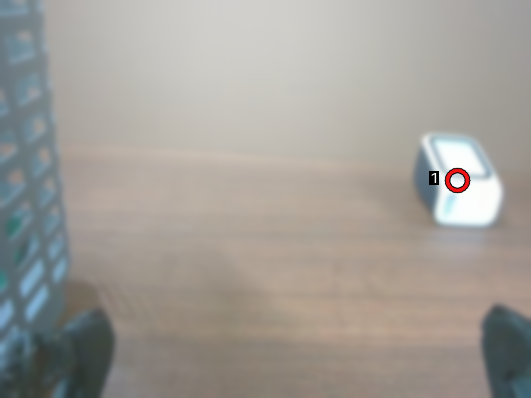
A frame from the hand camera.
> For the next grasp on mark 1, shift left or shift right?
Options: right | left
right
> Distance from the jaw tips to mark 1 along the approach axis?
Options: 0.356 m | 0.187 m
0.356 m
